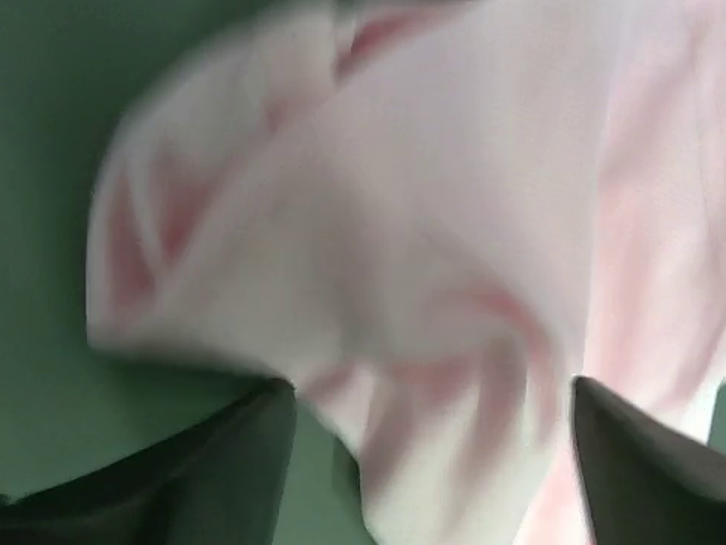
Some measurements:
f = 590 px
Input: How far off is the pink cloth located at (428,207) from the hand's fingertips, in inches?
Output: The fingertips are 1.9 inches from the pink cloth located at (428,207).
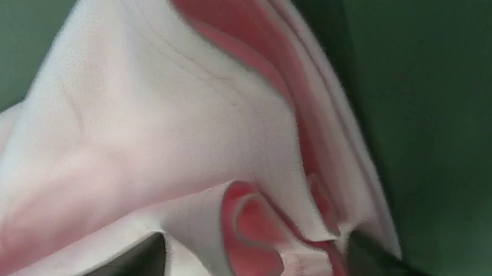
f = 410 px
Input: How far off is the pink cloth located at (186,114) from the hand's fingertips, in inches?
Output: The fingertips are 2.0 inches from the pink cloth located at (186,114).
